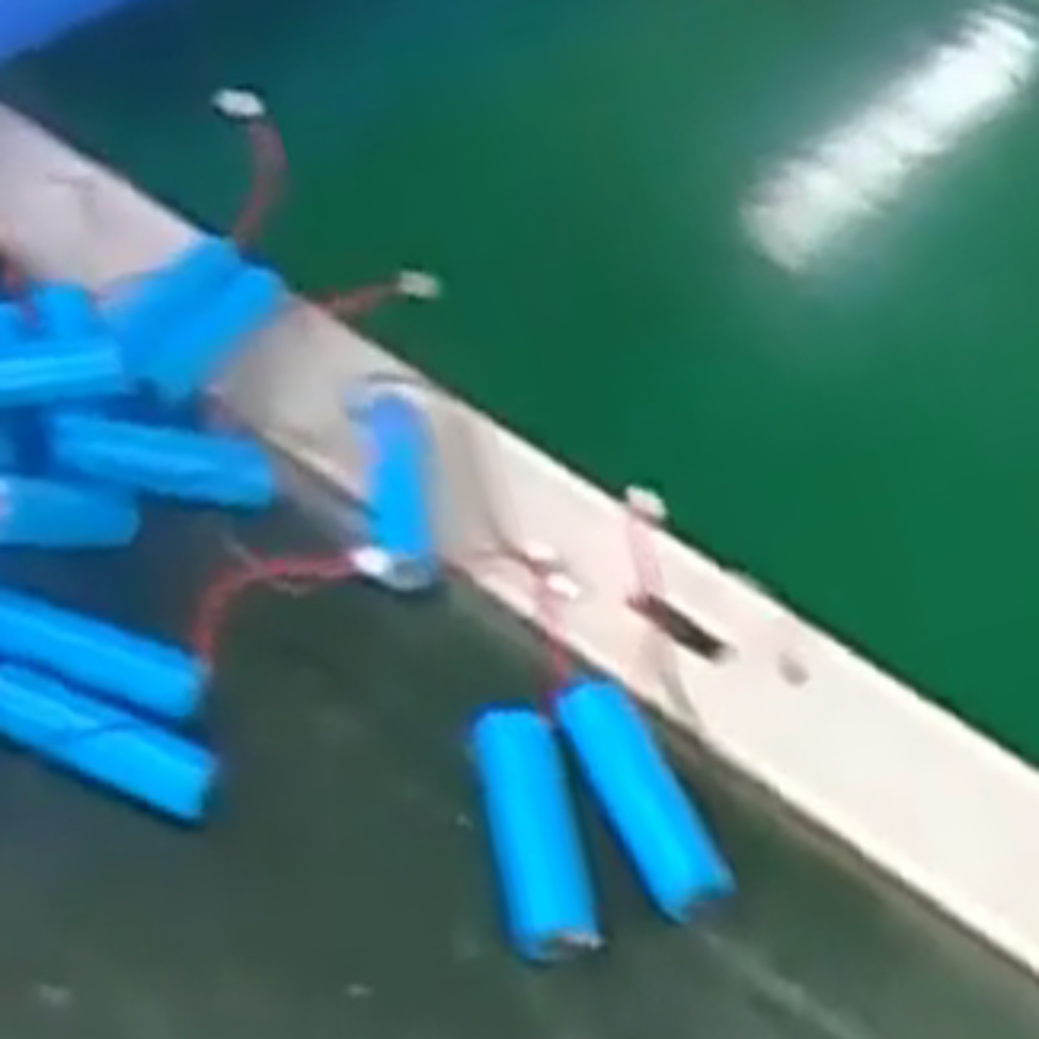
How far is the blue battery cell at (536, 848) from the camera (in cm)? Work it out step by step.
Edge pixels: (504, 707), (560, 958)
Physical size ≈ 5.2 cm
Size in the image = sqrt((560 - 504)^2 + (958 - 707)^2) = 257 px
Focal length ≈ 2320 px
Depth = focal length * physical size / size in the image = 2320 * 5.2 / 257 = 46.9 cm
